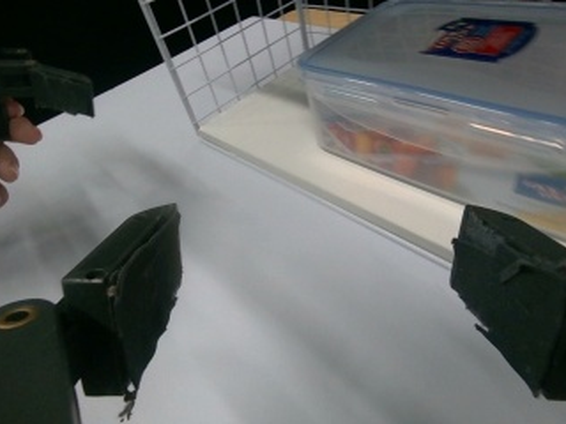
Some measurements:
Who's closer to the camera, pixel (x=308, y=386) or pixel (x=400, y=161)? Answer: Pixel (x=308, y=386)
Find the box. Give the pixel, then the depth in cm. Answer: (x=489, y=115), 17.1 cm
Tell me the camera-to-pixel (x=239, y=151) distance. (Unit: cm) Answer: 31.5 cm
